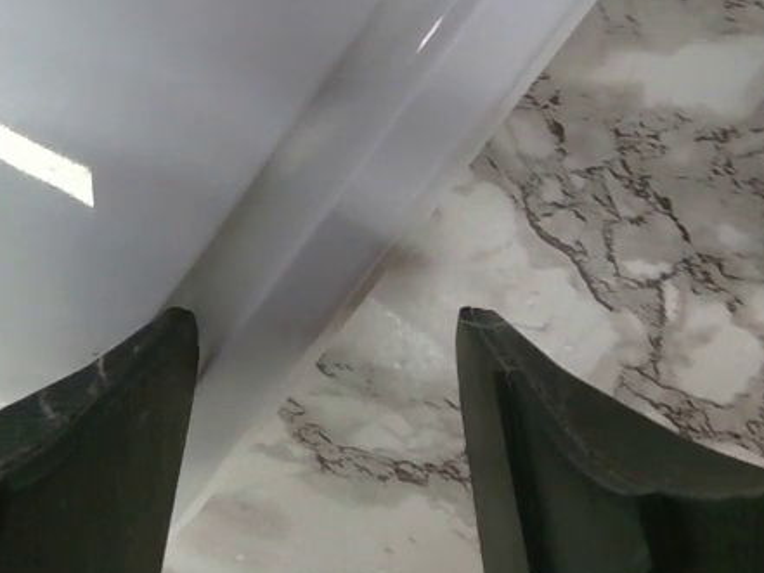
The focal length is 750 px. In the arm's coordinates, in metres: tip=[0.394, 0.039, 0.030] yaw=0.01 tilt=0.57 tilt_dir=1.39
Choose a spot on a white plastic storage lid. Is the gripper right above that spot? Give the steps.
White plastic storage lid: at (77, 70)
Where the gripper would land: (326, 306)
Error right in the image ≈ -0.047 m
Error up in the image ≈ 0.049 m
Image right, in the arm's axes = (cos(yaw), sin(yaw)) = (cos(0.01), sin(0.01)) = (1.000, 0.010)
Image up, in the arm's axes = (-sin(yaw), cos(yaw)) = (-0.010, 1.000)
Move = error right × image right + error up × image up = -0.047 × (1.000, 0.010) + 0.049 × (-0.010, 1.000) = (-0.047, 0.049) m
Target = tip + move = (0.394, 0.039) + (-0.047, 0.049) = (0.347, 0.088) m
Distance to move = √((-0.047)² + 0.049²) = 0.068 m
Lined up (within 0.02 m)? 0.068 ≥ 0.02, so no
